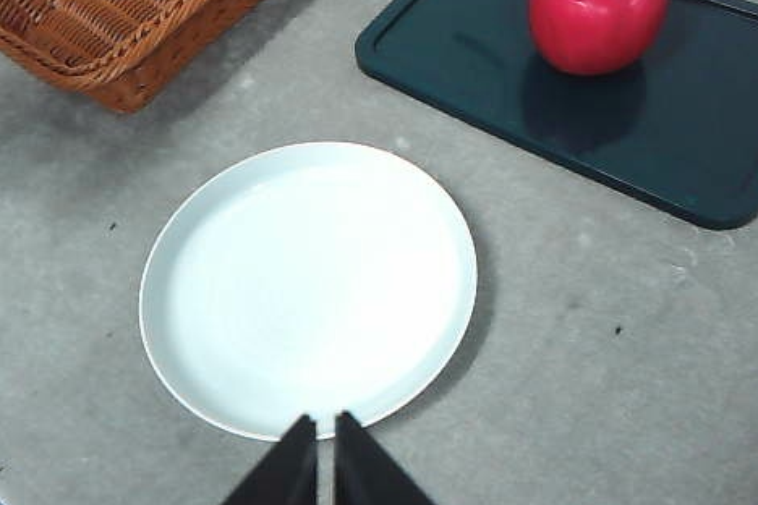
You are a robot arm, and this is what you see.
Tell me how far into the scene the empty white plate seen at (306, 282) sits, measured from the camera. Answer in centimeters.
40.9 centimeters

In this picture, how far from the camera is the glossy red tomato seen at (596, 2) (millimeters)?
397 millimeters

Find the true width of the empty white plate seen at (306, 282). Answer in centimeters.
18.6 centimeters

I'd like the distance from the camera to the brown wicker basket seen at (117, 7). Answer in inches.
22.3 inches

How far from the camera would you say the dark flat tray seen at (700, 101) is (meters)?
0.422 meters

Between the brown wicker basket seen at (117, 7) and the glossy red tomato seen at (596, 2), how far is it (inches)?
14.0 inches

